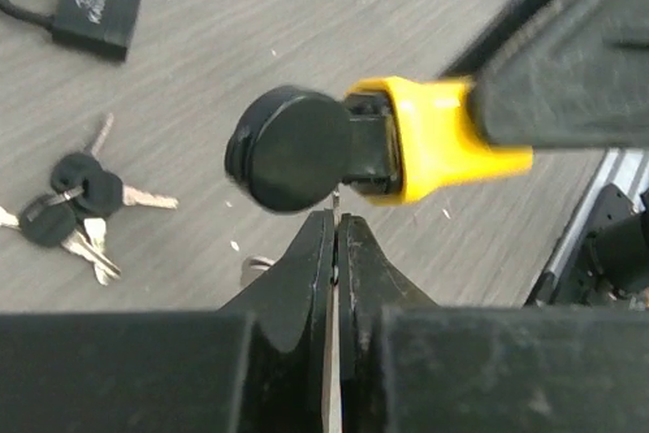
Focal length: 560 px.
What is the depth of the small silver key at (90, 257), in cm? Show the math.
Actual size: about 3.4 cm
Opposite edges: (70, 236), (112, 279)
Size in pixels = sqrt((112 - 70)^2 + (279 - 236)^2) = 60 px
Distance = focal length * actual size / size in pixels = 560 * 3.4 / 60 = 31.7 cm
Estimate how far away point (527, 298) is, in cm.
47.7
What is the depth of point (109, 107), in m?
0.37
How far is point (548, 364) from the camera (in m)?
0.03
